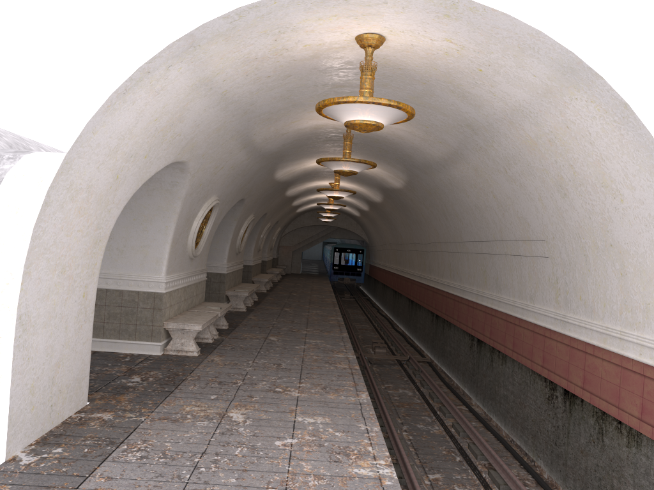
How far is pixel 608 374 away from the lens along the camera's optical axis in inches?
242

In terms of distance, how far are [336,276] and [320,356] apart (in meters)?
25.8

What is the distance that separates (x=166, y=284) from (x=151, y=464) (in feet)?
15.0

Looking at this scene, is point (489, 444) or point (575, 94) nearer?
point (575, 94)

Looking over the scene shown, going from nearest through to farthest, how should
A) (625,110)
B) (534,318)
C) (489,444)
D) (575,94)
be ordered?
(625,110), (575,94), (534,318), (489,444)

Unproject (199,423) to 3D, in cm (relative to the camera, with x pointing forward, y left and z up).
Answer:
(571, 128, -181)

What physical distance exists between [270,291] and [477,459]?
1424 cm

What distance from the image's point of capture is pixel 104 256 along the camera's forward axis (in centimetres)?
881

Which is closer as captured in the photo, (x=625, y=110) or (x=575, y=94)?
(x=625, y=110)

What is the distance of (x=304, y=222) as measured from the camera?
3342 centimetres

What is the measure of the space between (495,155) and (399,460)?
432 centimetres

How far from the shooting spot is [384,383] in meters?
12.8

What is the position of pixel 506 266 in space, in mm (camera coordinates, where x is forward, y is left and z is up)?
(9466, -3005, -358)

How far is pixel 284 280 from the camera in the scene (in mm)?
28381

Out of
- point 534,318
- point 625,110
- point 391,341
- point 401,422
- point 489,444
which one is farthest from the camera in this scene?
point 391,341

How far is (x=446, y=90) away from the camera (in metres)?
6.79

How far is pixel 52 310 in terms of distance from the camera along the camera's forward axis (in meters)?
5.09

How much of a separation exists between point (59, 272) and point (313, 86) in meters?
3.90

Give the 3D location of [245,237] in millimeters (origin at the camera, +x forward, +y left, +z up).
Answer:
(16949, 2437, 239)

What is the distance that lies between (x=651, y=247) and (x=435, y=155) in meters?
4.97

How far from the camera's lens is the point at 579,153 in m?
5.76

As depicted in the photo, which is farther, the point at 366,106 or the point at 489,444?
the point at 489,444

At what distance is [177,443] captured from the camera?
5.14 meters
